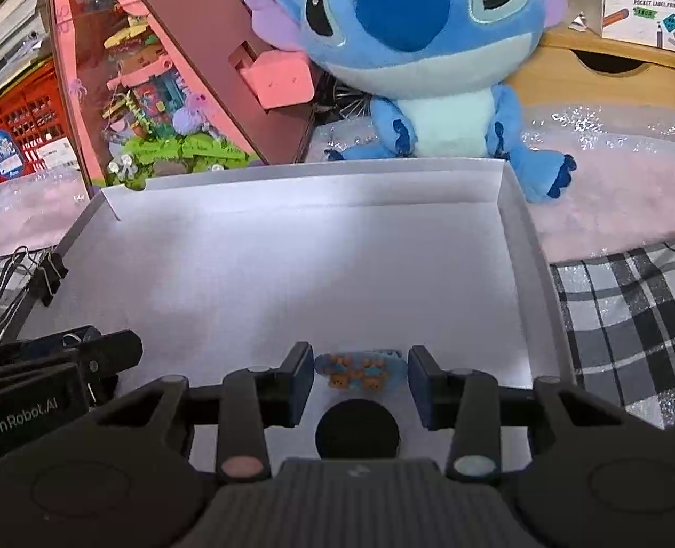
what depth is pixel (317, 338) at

About 7.5 inches from the camera.

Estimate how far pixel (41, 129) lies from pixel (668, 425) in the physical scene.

Somewhere around 22.9 inches.

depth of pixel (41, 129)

The camera is 13.5 inches from pixel (41, 129).

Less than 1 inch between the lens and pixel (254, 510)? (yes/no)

no

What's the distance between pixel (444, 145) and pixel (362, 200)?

It's about 2.4 inches.

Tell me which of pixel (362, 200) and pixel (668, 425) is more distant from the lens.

It would be pixel (362, 200).

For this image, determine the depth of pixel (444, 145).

It's roughly 9.0 inches from the lens.

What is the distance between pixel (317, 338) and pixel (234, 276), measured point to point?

Somewhere around 2.7 inches.

